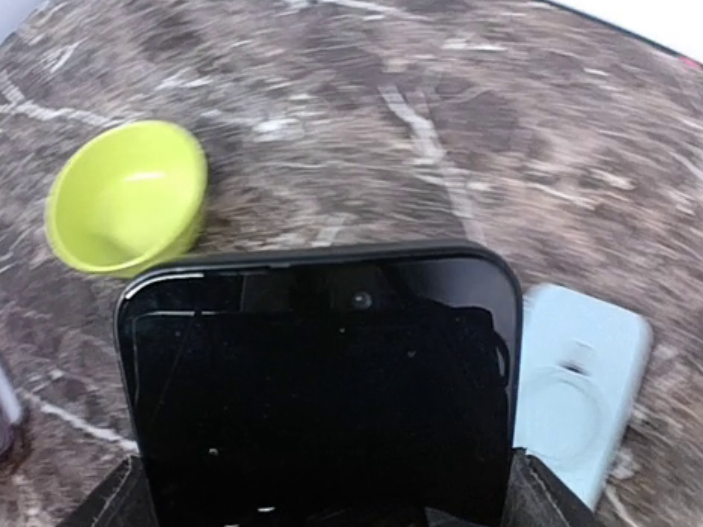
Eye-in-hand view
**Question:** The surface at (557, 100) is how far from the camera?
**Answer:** 375 mm

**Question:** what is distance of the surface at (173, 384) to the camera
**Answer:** 88 mm

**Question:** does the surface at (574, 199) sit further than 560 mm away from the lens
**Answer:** No

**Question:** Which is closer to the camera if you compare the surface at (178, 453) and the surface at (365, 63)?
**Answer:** The surface at (178, 453)

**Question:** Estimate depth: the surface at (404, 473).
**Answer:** 92 mm

